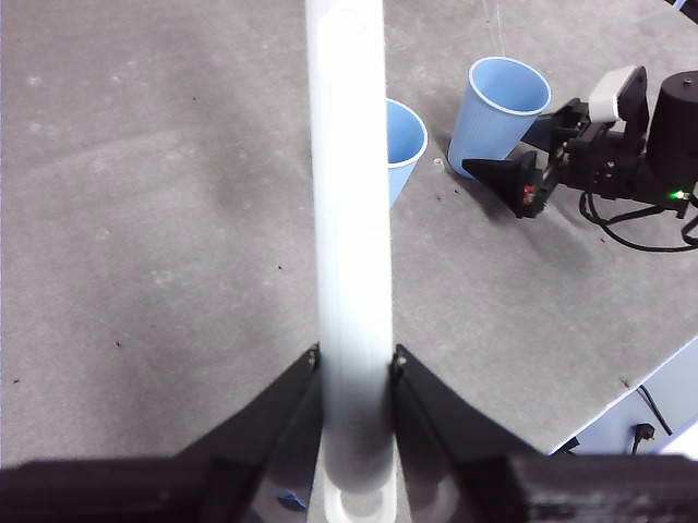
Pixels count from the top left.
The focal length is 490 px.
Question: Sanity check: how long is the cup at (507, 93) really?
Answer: Around 9.7 cm long.

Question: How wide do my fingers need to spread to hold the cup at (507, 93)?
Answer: My estimate is 6.8 cm.

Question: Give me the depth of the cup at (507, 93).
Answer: I'd say 51.2 cm.

